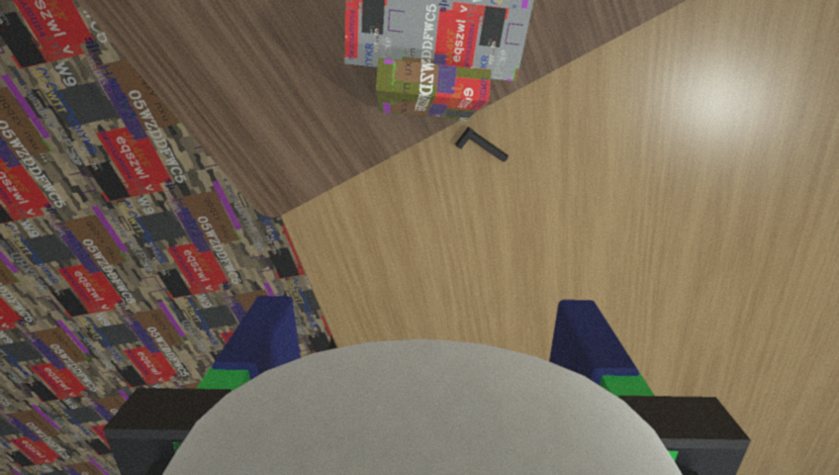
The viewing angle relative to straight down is 32 degrees.
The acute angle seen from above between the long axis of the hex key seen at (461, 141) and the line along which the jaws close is 34 degrees.
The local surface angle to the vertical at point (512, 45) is 90 degrees.
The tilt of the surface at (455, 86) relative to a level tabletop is 26 degrees.
